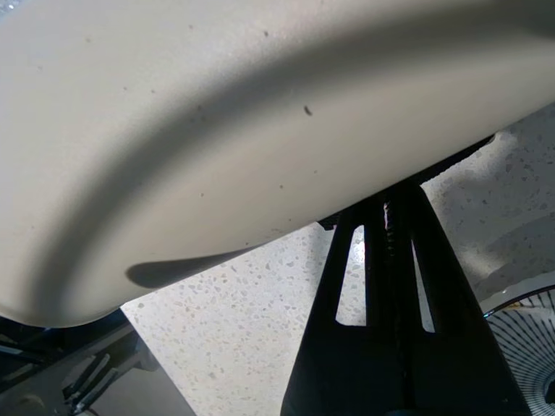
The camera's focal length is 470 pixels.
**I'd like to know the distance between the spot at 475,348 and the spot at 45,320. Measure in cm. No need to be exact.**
7

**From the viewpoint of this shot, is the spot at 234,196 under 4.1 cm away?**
no

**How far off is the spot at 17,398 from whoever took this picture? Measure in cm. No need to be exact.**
57

